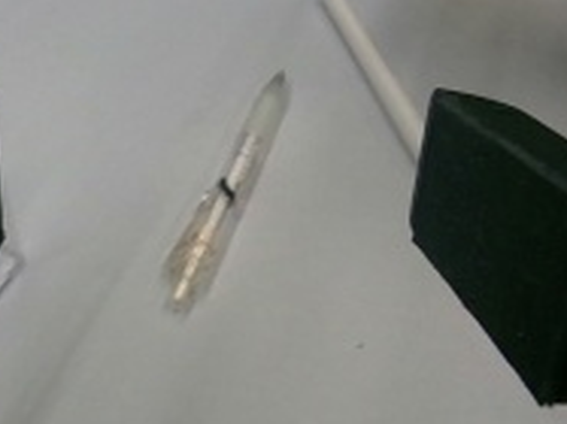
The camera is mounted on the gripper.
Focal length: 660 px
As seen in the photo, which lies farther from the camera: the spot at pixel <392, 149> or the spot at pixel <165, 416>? The spot at pixel <392, 149>.
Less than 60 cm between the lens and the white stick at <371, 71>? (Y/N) Y.
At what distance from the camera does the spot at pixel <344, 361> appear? About 25.7 cm.
